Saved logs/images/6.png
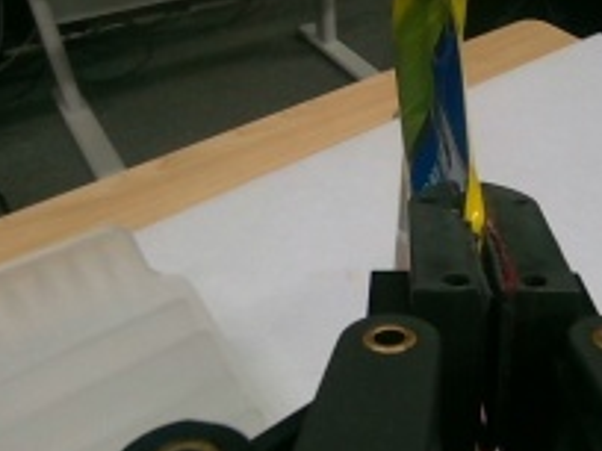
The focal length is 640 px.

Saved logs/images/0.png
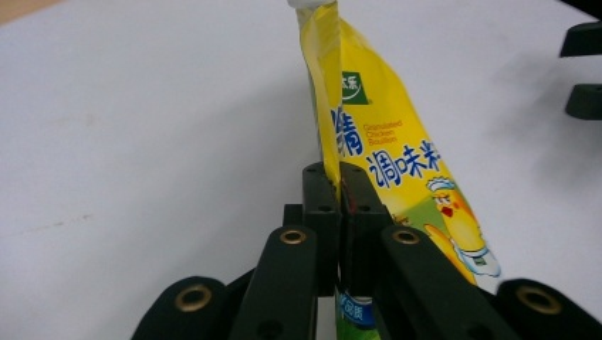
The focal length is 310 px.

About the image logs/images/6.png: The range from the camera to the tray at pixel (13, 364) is three hundred twenty-seven millimetres.
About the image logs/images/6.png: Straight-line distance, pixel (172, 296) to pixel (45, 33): one thousand three hundred ninety-four millimetres.
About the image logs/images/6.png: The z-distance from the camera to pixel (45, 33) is one thousand five hundred sixty-three millimetres.
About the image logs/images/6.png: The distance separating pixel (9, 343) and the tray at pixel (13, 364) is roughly thirteen millimetres.
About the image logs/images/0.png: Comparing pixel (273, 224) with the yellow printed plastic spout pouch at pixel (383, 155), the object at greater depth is pixel (273, 224).
